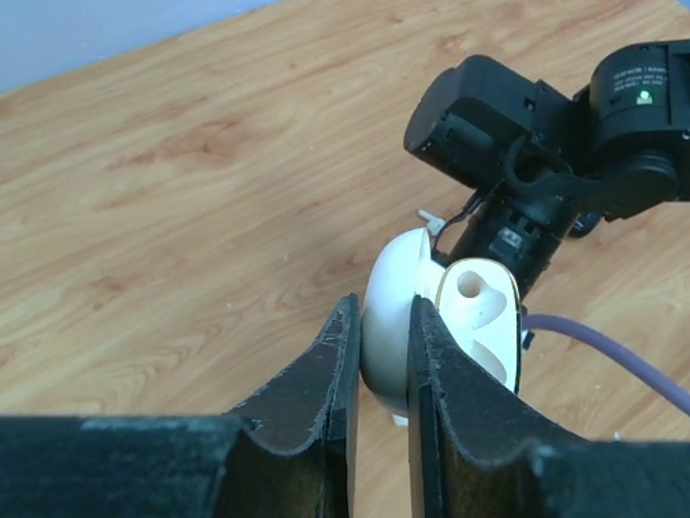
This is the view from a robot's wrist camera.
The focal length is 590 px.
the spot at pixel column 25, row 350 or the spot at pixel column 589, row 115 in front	the spot at pixel column 589, row 115
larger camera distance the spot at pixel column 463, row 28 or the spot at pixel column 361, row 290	the spot at pixel column 463, row 28
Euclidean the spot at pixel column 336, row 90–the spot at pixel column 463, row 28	19.6 centimeters
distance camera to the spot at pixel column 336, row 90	63.1 centimeters
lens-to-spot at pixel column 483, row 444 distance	6.6 centimeters
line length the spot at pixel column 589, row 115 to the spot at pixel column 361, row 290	25.2 centimeters
